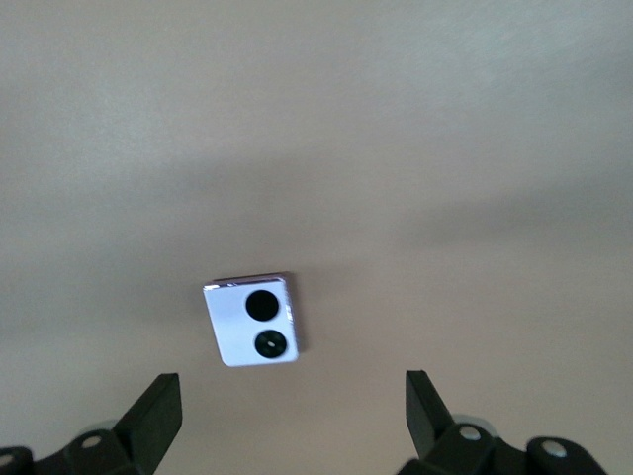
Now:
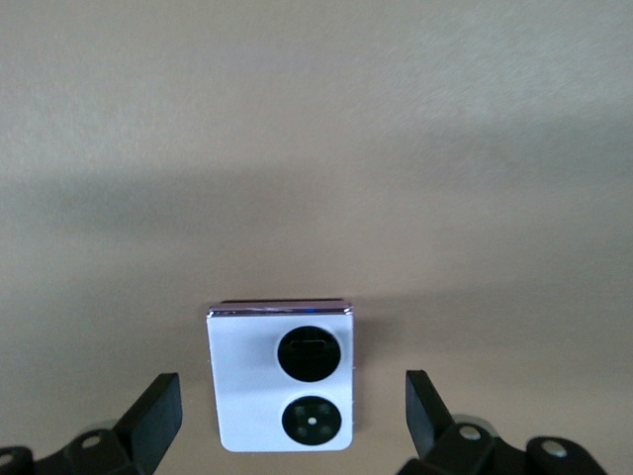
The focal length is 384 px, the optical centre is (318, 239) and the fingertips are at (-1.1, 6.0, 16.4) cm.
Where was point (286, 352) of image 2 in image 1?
[250, 306]
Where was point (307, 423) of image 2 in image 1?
[268, 345]
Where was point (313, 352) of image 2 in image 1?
[264, 304]
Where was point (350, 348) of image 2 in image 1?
[284, 300]
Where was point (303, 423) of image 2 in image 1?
[266, 346]
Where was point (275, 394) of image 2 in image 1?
[248, 331]
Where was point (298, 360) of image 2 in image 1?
[257, 309]
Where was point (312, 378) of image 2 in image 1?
[266, 319]
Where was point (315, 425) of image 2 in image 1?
[273, 346]
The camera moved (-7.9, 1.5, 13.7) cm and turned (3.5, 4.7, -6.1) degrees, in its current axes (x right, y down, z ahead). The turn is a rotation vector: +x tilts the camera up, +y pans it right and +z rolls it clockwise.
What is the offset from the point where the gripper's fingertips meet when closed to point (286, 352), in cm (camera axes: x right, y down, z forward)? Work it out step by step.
In image 1: (250, 306)
Lens distortion: small
Corrected for the turn = (250, 306) rotated by (-3.5, -4.7, 6.1) degrees = (208, 322)
Parallax in x = 208 - 286 = -78 px
Pixels from centre = 208 - 318 = -110 px
Depth = (focal length * move right - pixels from centre * move ahead) / parallax = (384 * (-7.9) - (-110) * 13.7) / (-78) = (-3033.6 - (-1507)) / (-78) = -1526.6 / (-78) = 19.6 cm
Right of the camera = (x - centre x) * depth / focal length = (286 - 318) * 19.6 / 384 = -1.6 cm
Down from the camera = (y - centre y) * depth / focal length = (352 - 239) * 19.6 / 384 = 5.8 cm
From the fingertips = (right, down, depth) - fingertips = (-1.6, 5.8, 19.6) - (-1.1, 6.0, 16.4) = (-0.5, -0.2, 3.2) cm
Between the fingers? no
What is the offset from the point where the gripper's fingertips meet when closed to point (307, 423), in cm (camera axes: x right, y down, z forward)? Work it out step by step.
In image 1: (268, 345)
Lens distortion: small
Corrected for the turn = (268, 345) rotated by (-3.5, -4.7, 6.1) degrees = (222, 365)
Parallax in x = 222 - 307 = -85 px
Pixels from centre = 222 - 318 = -96 px
Depth = (focal length * move right - pixels from centre * move ahead) / parallax = (384 * (-7.9) - (-96) * 13.7) / (-85) = (-3033.6 - (-1315.2)) / (-85) = -1718.4 / (-85) = 20.2 cm
Right of the camera = (x - centre x) * depth / focal length = (307 - 318) * 20.2 / 384 = -0.6 cm
Down from the camera = (y - centre y) * depth / focal length = (423 - 239) * 20.2 / 384 = 9.7 cm
From the fingertips = (right, down, depth) - fingertips = (-0.6, 9.7, 20.2) - (-1.1, 6.0, 16.4) = (0.5, 3.7, 3.8) cm
Between the fingers? no
